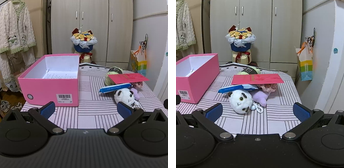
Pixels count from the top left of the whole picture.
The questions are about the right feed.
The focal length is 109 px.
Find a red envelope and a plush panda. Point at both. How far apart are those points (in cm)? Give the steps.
Red envelope: at (257, 79), depth ≈ 38.5 cm
Plush panda: at (240, 101), depth ≈ 30.3 cm
Difference in the image plane ≈ 7.9 cm
Depth difference = 38.5 − 30.3 = 8.2 cm
Distance = √(difference in the image plane² + depth difference²) = √(7.9² + 8.2²) = 11.4 cm
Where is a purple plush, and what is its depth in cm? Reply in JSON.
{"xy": [260, 96], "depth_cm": 36.8}
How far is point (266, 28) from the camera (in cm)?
108.9
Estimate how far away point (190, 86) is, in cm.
30.5
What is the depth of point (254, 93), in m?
0.377
